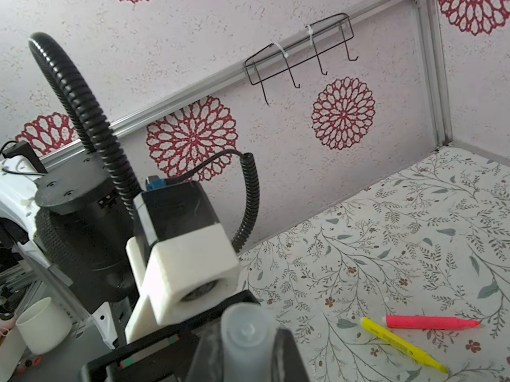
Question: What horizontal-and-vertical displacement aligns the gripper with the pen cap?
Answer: For the TCP to aim directly at the pen cap, the required in-plane correction is 0.0 in right and 0.6 in up.

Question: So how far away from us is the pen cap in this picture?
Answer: The depth of the pen cap is 3.3 in.

